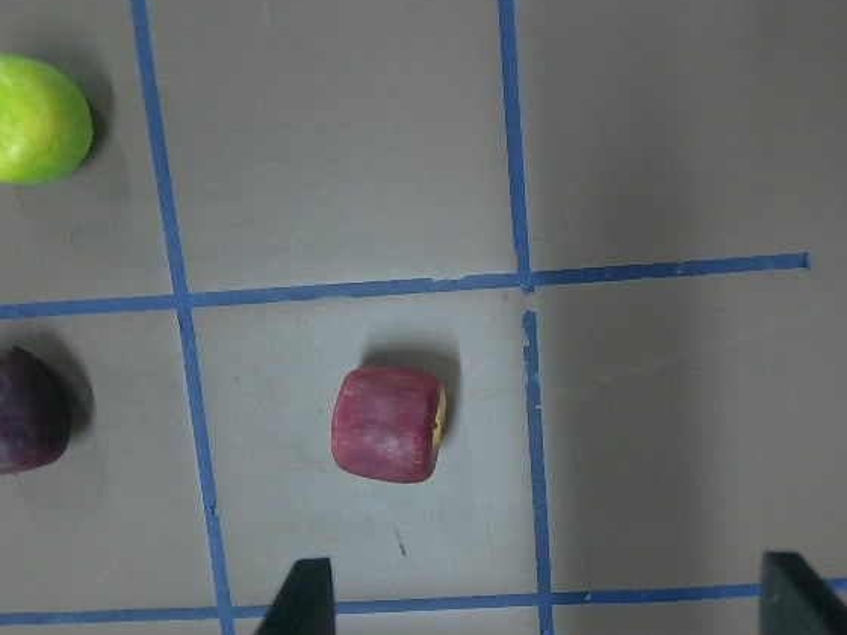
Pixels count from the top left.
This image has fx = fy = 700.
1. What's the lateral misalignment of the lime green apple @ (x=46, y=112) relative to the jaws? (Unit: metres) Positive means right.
-0.279
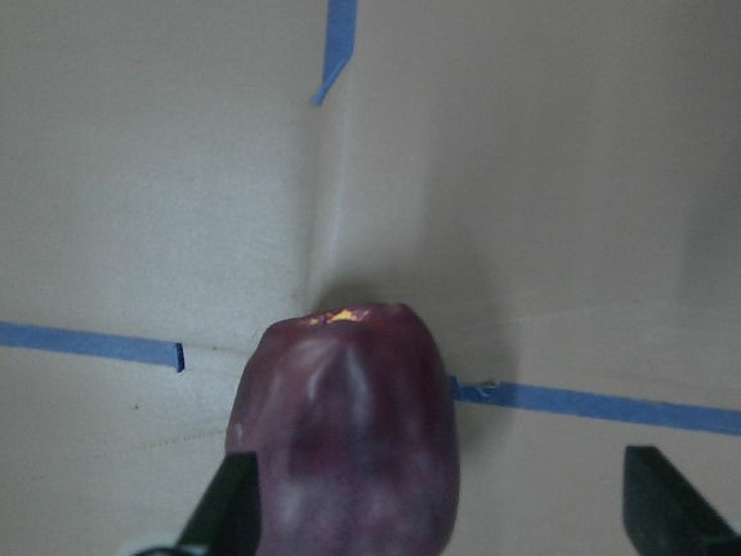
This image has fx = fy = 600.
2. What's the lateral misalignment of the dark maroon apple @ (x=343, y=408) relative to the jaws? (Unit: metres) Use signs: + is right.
-0.027
